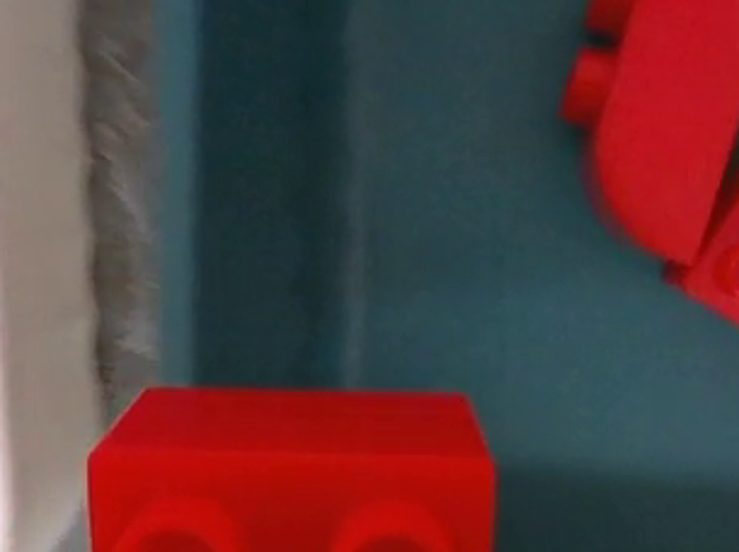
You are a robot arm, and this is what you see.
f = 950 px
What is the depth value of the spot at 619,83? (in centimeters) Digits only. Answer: 14.4
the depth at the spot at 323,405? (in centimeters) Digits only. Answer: 8.6
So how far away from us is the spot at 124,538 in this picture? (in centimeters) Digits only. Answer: 7.1
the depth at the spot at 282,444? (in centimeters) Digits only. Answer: 7.5
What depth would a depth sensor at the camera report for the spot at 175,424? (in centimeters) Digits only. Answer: 7.9
